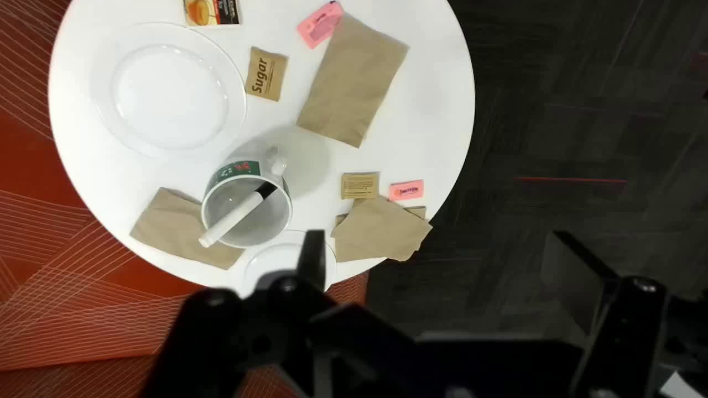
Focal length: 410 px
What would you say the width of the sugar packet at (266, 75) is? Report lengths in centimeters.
4.7

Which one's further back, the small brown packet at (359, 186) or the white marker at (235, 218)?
small brown packet

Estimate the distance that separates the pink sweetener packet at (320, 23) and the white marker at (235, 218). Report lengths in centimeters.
28.7

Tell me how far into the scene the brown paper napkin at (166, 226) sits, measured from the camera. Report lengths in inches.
25.1

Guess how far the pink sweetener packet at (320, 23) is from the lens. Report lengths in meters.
0.532

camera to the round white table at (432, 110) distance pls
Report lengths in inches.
25.0

